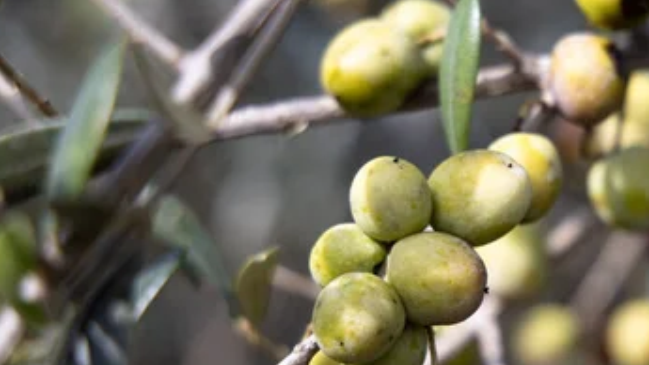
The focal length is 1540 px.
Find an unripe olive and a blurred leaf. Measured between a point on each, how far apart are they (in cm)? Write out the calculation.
Unripe olive: pixel (478, 194), depth ≈ 26.7 cm
Blurred leaf: pixel (12, 162), depth ≈ 29.3 cm
Difference in the image plane ≈ 8.7 cm
Depth difference = 29.3 − 26.7 = 2.6 cm
Straight-line distance = √(difference in the image plane² + depth difference²) = √(8.7² + 2.6²) = 9.1 cm
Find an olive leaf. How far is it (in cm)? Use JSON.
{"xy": [459, 72], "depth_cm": 28.7}
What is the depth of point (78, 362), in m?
0.281
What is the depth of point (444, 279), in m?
0.259
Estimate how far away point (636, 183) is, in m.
0.332
